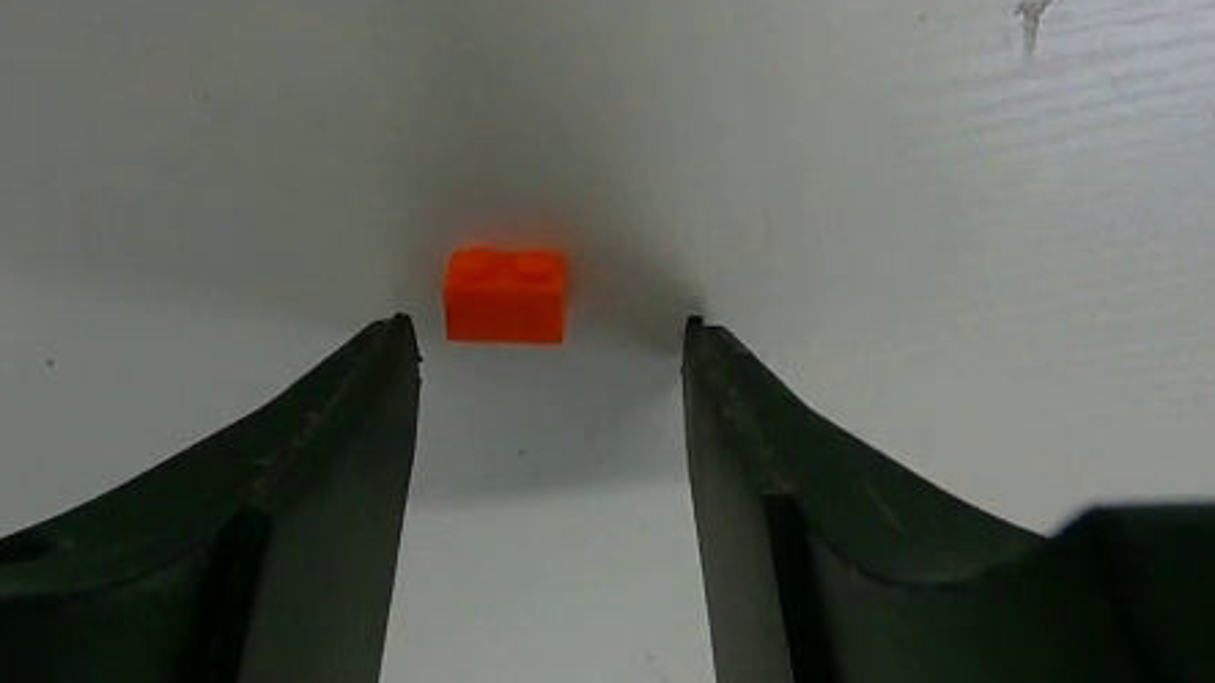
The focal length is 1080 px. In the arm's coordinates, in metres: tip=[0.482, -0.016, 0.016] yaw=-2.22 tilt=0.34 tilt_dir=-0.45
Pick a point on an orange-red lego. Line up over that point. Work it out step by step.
Orange-red lego: pixel (503, 292)
Where the gripper would land: (545, 343)
Offset right in the image ≈ -0.005 m
Offset up in the image ≈ 0.011 m
Image right, in the arm's axes = (cos(yaw), sin(yaw)) = (cos(-2.22), sin(-2.22)) = (-0.605, -0.797)
Image up, in the arm's axes = (-sin(yaw), cos(yaw)) = (0.797, -0.605)
Move = offset right × image right + offset up × image up = -0.005 × (-0.605, -0.797) + 0.011 × (0.797, -0.605) = (0.012, -0.003) m
Goal = tip + move = (0.482, -0.016) + (0.012, -0.003) = (0.494, -0.019) m
Length of the move = √(0.012² + (-0.003)²) = 0.012 m
Lined up to begin with (within 0.02 m)? 0.012 < 0.02, so yes
